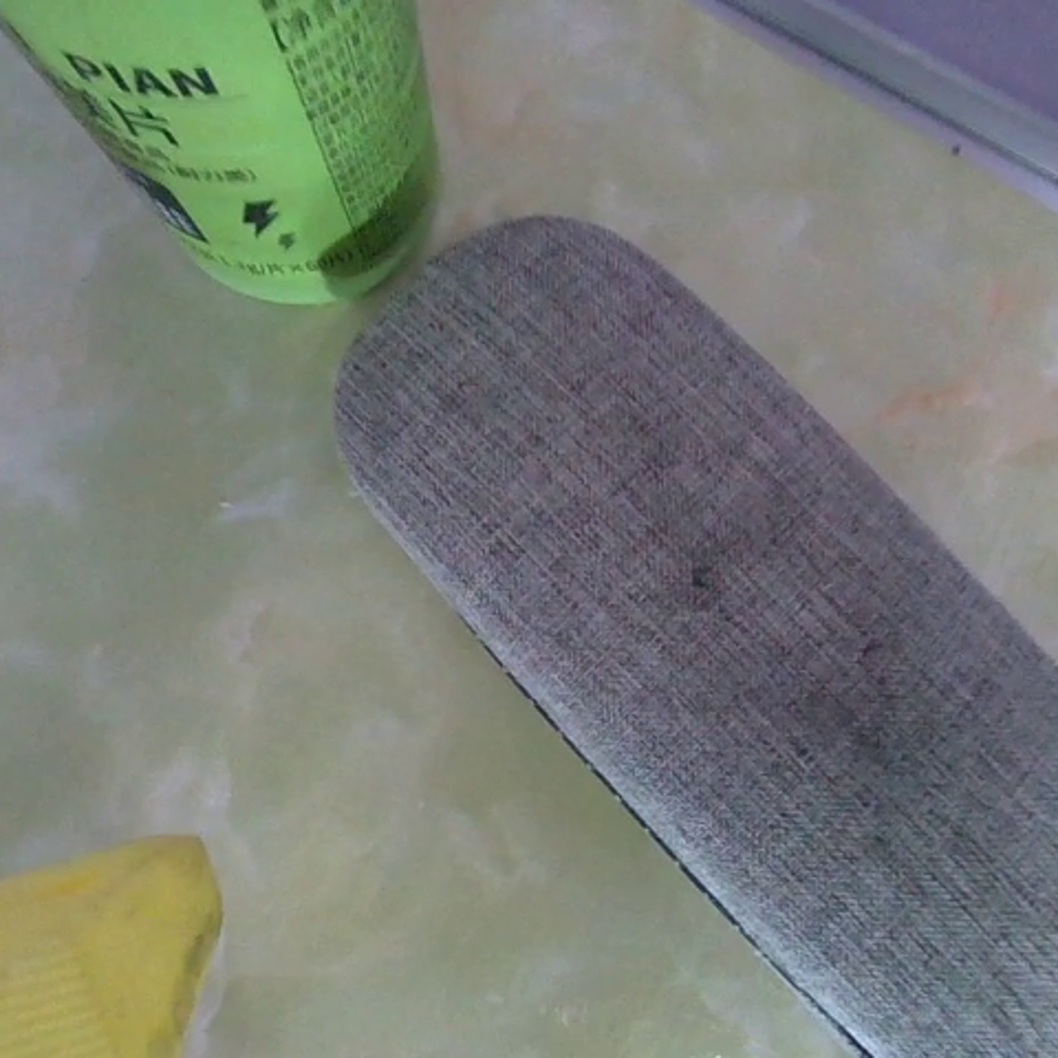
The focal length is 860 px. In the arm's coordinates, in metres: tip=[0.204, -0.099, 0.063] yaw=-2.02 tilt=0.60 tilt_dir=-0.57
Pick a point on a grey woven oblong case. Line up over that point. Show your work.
Grey woven oblong case: pixel (730, 640)
Going straight down, the gripper lands at: (622, 817)
Error right in the image ≈ 0.016 m
Error up in the image ≈ 0.026 m
Image right, in the arm's axes = (cos(yaw), sin(yaw)) = (cos(-2.02), sin(-2.02)) = (-0.434, -0.901)
Image up, in the arm's axes = (-sin(yaw), cos(yaw)) = (0.901, -0.434)
Move = error right × image right + error up × image up = 0.016 × (-0.434, -0.901) + 0.026 × (0.901, -0.434) = (0.016, -0.026) m
Target = tip + move = (0.204, -0.099) + (0.016, -0.026) = (0.220, -0.125) m
Distance to move = √(0.016² + (-0.026)²) = 0.031 m
Already lined up (within 0.02 m)? 0.031 ≥ 0.02, so no
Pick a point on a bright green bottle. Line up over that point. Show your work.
Bright green bottle: pixel (278, 133)
Going straight down, the gripper lands at: (622, 817)
Error right in the image ≈ -0.043 m
Error up in the image ≈ 0.088 m
Image right, in the arm's axes = (cos(yaw), sin(yaw)) = (cos(-2.02), sin(-2.02)) = (-0.434, -0.901)
Image up, in the arm's axes = (-sin(yaw), cos(yaw)) = (0.901, -0.434)
Move = error right × image right + error up × image up = -0.043 × (-0.434, -0.901) + 0.088 × (0.901, -0.434) = (0.098, 0.001) m
Target = tip + move = (0.204, -0.099) + (0.098, 0.001) = (0.302, -0.098) m
Distance to move = √(0.098² + 0.001²) = 0.098 m
Already lined up (within 0.02 m)? 0.098 ≥ 0.02, so no
